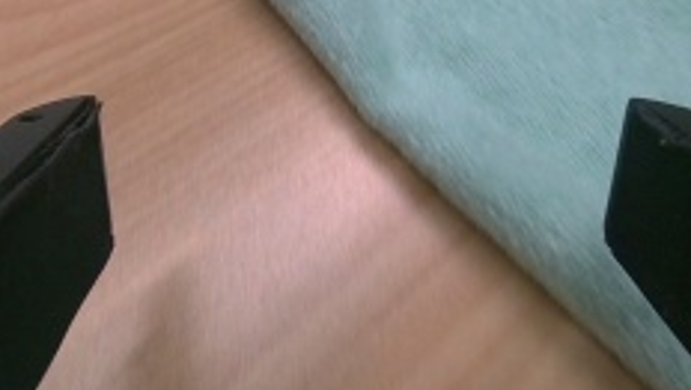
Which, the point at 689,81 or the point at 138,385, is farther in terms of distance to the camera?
the point at 689,81

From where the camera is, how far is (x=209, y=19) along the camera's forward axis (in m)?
0.156

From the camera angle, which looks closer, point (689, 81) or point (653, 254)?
point (653, 254)

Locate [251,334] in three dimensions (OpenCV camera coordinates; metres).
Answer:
(-0.019, 0.027, 0.128)

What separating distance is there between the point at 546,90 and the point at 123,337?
10.4cm

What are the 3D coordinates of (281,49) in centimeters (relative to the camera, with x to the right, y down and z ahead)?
(-1.6, -3.6, 15.5)

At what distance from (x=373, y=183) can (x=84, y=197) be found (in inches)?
2.67

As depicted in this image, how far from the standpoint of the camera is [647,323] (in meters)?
0.122

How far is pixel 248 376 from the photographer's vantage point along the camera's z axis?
125mm

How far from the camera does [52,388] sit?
0.398 feet

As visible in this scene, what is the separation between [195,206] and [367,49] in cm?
5.3

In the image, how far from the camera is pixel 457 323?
0.436 feet

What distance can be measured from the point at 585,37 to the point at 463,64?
0.031m

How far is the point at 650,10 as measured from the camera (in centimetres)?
15.8

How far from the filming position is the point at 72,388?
122mm

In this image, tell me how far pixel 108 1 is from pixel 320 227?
79 millimetres

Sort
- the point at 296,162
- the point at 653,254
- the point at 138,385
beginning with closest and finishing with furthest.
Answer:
1. the point at 653,254
2. the point at 138,385
3. the point at 296,162

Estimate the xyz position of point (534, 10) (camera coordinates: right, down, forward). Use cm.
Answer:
(4.5, -4.5, 15.4)

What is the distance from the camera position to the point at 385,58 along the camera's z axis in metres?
0.146

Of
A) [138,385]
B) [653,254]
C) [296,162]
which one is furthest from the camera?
[296,162]

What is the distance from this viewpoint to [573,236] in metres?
0.133
